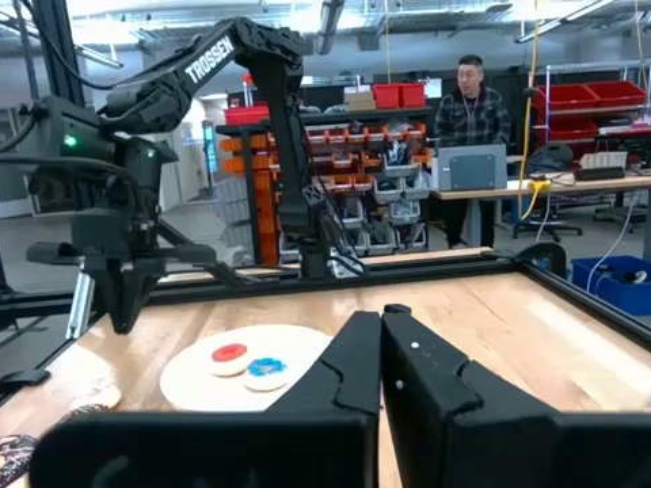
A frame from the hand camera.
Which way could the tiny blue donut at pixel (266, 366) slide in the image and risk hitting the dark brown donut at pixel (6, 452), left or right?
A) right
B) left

B

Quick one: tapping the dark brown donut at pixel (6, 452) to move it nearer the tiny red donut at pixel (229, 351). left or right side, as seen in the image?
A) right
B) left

B

